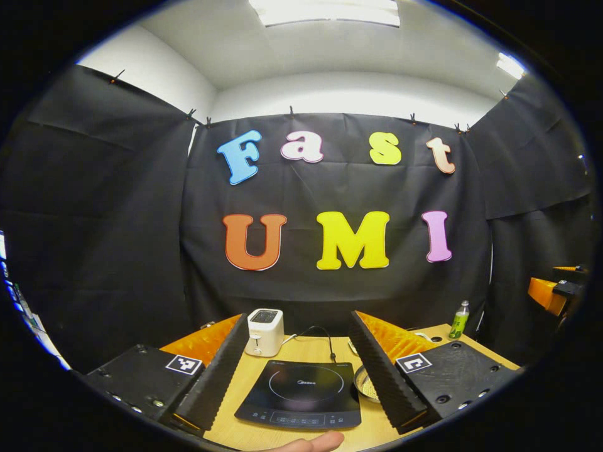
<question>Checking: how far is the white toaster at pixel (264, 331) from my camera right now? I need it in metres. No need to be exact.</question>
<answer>It's 0.55 m away.</answer>
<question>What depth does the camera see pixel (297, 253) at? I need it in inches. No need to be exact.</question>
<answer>That's 36 in.</answer>
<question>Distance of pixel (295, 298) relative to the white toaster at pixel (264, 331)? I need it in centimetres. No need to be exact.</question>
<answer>Close to 33 cm.</answer>
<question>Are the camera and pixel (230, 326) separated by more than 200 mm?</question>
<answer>no</answer>
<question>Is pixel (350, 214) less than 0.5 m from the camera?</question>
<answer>no</answer>
